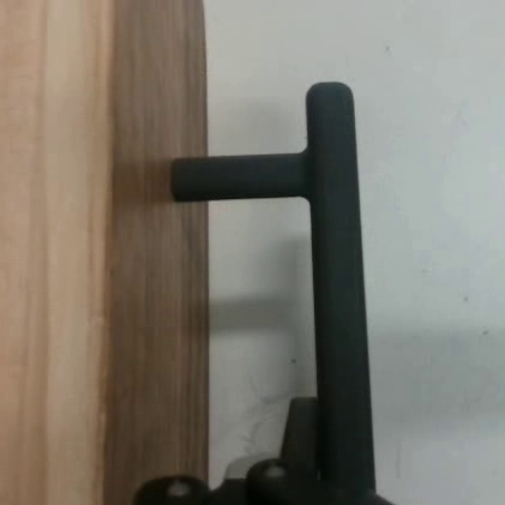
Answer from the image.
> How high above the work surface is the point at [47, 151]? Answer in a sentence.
It's 158 mm up.
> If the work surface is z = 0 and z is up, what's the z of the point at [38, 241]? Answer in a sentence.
It's 157 mm up.
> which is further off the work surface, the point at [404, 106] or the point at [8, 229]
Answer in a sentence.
It's the point at [8, 229].
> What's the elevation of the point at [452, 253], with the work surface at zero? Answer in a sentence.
It's 0 mm up.
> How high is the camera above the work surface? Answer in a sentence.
It's 275 mm up.
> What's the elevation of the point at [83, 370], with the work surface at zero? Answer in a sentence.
It's 154 mm up.
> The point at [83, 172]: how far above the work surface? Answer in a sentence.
Its height is 157 mm.
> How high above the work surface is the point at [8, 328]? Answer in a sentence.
It's 156 mm up.
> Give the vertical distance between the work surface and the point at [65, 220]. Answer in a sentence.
It's 156 mm up.
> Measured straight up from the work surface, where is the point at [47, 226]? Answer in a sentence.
It's 157 mm up.
